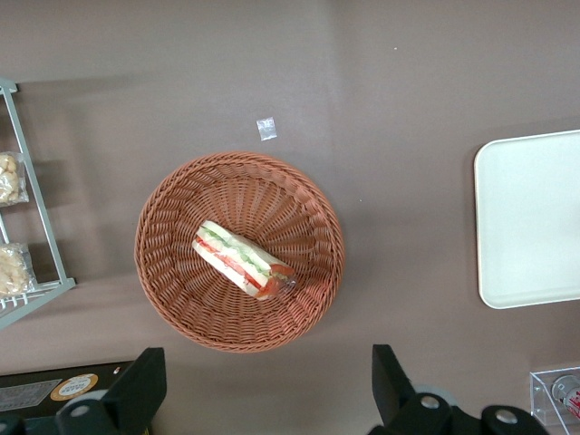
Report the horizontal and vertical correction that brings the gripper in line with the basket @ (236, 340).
You point straight at the basket after moving 7.1 cm to the left and 18.4 cm down.

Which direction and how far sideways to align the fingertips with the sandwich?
I need to move sideways to line up with the sandwich, and the move is 5.2 cm to the left.

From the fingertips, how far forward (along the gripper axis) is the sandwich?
The axial distance from the jaws to the sandwich is 28.5 cm.

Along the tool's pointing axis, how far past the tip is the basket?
Only counting the approach direction, the basket is forward of the fingertip plane by 34.1 cm.

